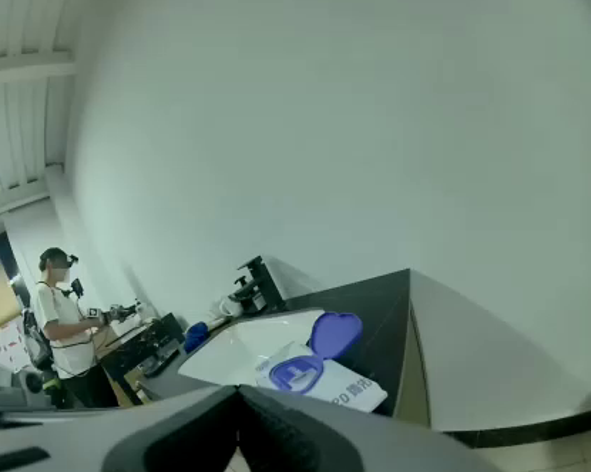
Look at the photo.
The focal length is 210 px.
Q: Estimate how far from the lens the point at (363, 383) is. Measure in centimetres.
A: 20.9 centimeters
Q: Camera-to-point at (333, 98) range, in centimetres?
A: 51.8 centimeters
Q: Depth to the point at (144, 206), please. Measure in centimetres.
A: 97.5 centimeters
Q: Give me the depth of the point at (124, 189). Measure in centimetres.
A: 102.7 centimeters
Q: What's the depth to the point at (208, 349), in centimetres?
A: 62.8 centimeters
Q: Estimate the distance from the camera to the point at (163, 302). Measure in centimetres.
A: 115.1 centimeters
